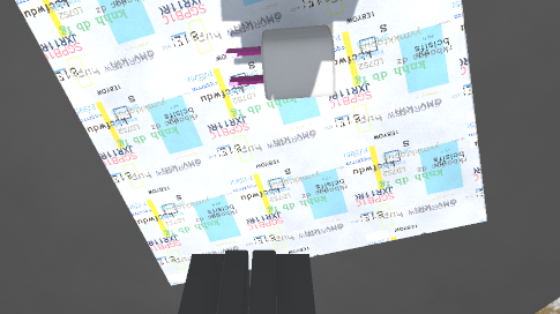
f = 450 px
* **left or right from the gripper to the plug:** right
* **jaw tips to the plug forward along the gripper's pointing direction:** 7.8 cm
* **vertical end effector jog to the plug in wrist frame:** up 3.3 cm
